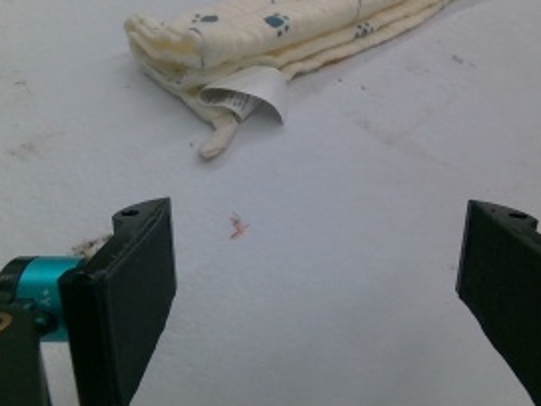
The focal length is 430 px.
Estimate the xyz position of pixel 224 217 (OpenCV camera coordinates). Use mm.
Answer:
(-19, 6, 183)

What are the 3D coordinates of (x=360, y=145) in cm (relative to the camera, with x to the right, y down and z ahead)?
(4.5, -2.9, 21.7)

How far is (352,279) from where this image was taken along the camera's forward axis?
16.7 cm

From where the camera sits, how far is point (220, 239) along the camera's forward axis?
6.91 inches

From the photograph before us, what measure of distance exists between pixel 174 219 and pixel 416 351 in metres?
0.106

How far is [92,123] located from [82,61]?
0.058m

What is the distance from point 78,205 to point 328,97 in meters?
0.140

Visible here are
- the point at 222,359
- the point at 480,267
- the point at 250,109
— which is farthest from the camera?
the point at 250,109

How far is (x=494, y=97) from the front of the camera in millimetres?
249

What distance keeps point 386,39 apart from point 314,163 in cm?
12.6

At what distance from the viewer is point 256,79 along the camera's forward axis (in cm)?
21.9

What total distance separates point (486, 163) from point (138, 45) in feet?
0.617

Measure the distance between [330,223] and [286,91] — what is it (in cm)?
8.7

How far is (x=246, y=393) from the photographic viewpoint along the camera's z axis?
138 millimetres

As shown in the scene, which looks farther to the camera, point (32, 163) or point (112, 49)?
point (112, 49)

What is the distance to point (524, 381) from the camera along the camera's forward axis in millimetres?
78

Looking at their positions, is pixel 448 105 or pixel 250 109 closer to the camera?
pixel 250 109

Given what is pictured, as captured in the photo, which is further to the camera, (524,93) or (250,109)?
(524,93)

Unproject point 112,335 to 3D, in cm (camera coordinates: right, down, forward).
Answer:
(-2.5, 2.1, 7.0)

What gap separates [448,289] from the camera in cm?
16.6

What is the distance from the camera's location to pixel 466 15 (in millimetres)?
313

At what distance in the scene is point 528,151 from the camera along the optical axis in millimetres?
220

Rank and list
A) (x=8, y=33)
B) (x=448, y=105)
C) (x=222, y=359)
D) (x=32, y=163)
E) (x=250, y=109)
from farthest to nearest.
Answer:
1. (x=8, y=33)
2. (x=448, y=105)
3. (x=250, y=109)
4. (x=32, y=163)
5. (x=222, y=359)
